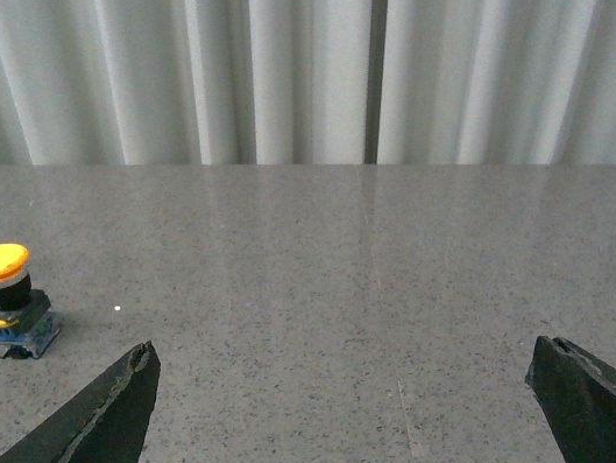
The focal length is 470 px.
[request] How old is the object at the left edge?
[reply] I can't tell its age from the photo.
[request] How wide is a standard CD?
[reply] A standard CD is 12 cm across.
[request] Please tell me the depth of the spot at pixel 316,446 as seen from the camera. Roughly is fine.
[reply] Estimated at 0.27 m.
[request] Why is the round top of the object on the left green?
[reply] It's yellow-orange, not green
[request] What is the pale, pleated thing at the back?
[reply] A curtain
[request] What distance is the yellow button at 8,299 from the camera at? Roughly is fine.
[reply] It's roughly 0.30 m from the lens.
